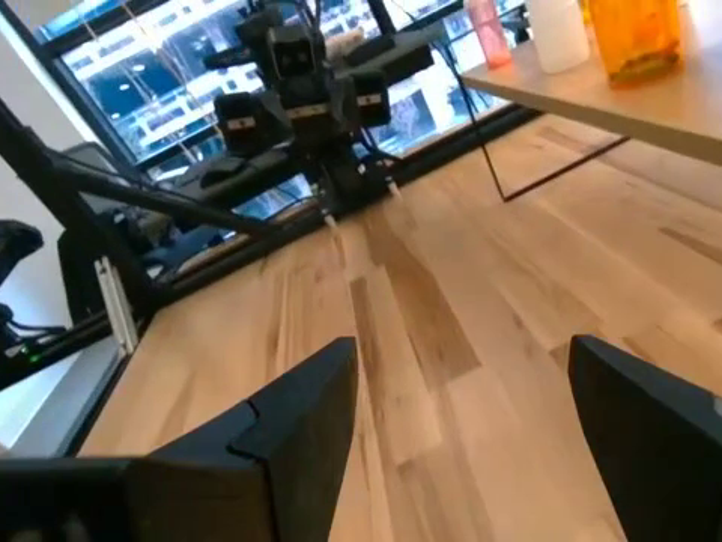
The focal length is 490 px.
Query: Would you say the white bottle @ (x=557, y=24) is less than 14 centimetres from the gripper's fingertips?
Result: no
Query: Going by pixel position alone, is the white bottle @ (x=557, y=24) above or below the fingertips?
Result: above
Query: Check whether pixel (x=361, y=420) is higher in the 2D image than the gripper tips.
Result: no
